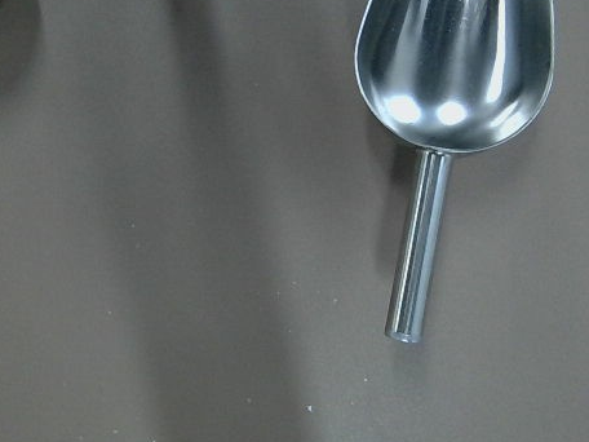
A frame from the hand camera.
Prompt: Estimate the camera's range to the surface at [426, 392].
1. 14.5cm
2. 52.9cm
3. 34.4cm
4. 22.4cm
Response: 3.

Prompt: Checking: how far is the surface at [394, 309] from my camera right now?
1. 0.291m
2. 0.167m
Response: 1.

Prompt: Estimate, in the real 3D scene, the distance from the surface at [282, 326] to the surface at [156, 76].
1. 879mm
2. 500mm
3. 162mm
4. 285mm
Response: 3.

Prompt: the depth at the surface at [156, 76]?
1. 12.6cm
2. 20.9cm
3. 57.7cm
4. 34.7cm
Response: 4.

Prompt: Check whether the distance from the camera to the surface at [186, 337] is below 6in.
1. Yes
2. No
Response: 2.

